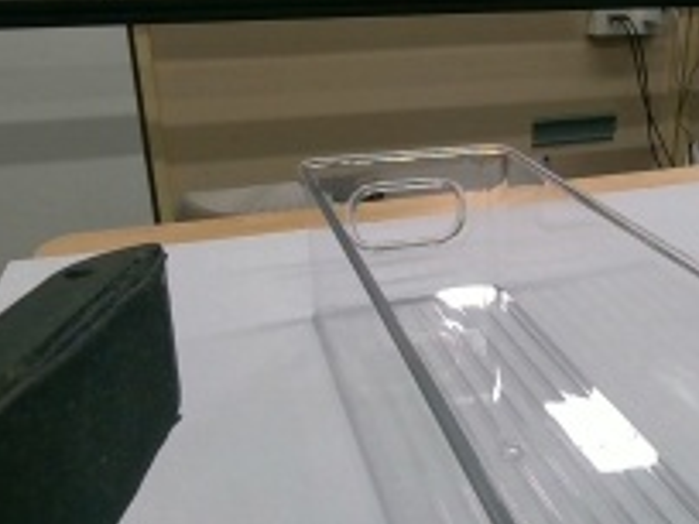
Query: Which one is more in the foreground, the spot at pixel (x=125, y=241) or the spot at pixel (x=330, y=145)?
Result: The spot at pixel (x=125, y=241).
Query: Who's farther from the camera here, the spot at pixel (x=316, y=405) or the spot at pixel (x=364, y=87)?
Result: The spot at pixel (x=364, y=87).
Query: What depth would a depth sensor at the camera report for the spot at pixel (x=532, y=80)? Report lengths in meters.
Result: 1.53 m.
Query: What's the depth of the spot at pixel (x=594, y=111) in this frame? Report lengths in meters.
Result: 1.59 m.
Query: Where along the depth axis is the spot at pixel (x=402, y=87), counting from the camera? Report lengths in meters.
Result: 1.49 m.
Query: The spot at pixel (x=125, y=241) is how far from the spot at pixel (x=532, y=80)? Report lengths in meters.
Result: 1.22 m.
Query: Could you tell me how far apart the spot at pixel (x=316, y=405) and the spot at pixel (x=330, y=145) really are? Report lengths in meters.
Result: 1.26 m.
